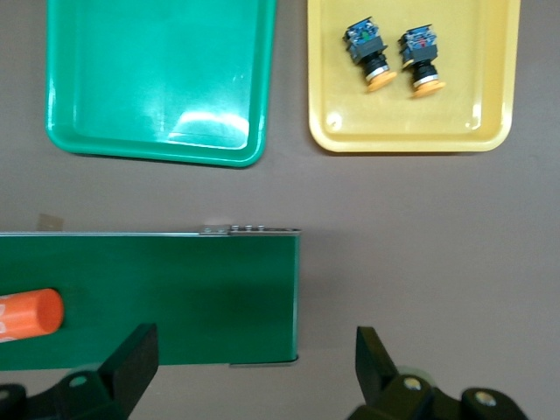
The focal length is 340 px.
What's the left-right separation from the fingertips to the green tray at 154,79 in centimeters? -> Left 14.3 centimeters
What's the remaining forward stroke to the green tray at 154,79 in centimeters? -> About 27.4 centimeters
In the camera's picture, would you move the gripper up or down to point at the green tray at 154,79? -> Up
